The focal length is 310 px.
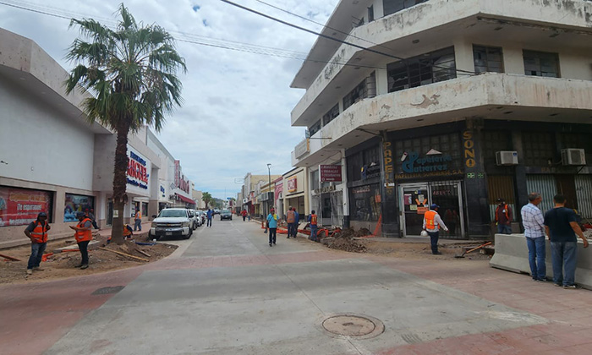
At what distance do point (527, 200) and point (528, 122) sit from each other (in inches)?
143

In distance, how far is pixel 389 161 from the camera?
1539 centimetres

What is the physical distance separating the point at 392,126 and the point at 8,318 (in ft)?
46.4

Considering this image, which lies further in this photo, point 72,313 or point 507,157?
point 507,157

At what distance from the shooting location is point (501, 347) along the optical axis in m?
3.69

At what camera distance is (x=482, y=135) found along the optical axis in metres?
13.9

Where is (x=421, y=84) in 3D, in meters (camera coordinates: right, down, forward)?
(5.84, -4.31, 14.59)

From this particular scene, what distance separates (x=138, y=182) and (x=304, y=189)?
591 inches

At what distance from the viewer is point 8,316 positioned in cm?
528

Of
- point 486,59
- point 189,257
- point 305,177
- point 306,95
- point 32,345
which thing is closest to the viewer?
point 32,345

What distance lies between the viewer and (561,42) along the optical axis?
47.3ft

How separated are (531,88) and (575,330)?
11.5 m

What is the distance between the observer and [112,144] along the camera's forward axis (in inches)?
869

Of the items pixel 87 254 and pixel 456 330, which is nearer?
pixel 456 330

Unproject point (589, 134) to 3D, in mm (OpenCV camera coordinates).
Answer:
(14472, -2103, 15453)

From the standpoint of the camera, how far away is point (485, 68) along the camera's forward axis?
13.9 m

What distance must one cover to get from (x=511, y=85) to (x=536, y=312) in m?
10.3

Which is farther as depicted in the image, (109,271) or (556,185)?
(556,185)

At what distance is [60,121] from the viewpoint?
1677 cm

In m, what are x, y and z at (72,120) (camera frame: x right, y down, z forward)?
(-12.83, -3.27, 18.00)

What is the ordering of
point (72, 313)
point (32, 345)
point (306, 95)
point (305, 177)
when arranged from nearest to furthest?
point (32, 345) < point (72, 313) < point (306, 95) < point (305, 177)

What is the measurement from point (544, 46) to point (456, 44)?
456cm

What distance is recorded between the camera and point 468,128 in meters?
13.6
